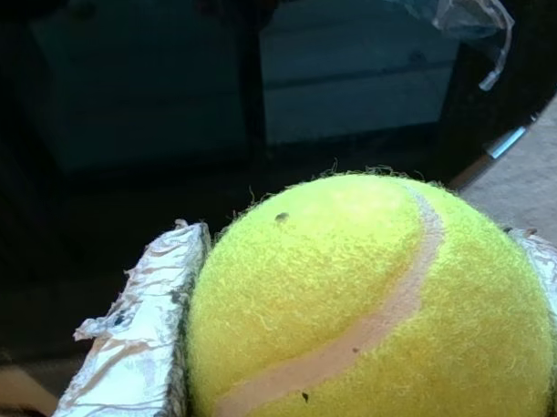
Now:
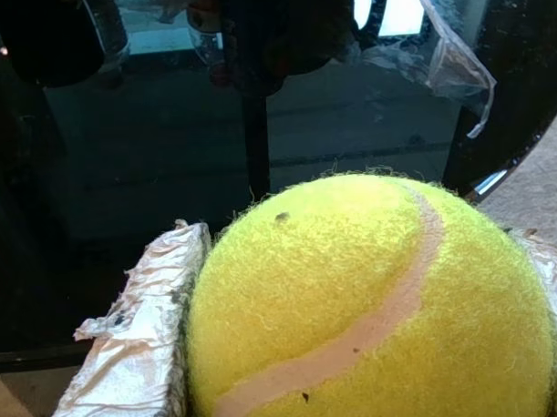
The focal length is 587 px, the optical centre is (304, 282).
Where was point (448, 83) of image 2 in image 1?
[460, 23]
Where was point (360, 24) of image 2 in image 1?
out of view
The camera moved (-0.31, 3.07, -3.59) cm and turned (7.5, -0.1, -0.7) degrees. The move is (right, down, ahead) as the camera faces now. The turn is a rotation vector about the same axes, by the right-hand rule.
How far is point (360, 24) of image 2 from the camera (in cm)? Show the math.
Same point in image 1: out of view, so can't triangulate
Depth ~ 48.6 cm
